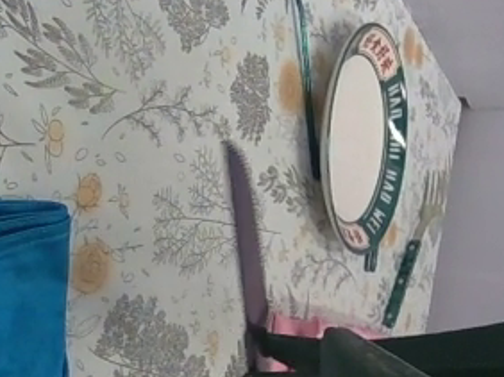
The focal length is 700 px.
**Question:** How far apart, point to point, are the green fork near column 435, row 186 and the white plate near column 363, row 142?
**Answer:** 29.5 cm

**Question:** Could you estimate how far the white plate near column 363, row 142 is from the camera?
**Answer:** 64.1 cm

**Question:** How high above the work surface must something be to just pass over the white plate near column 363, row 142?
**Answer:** 1.8 cm

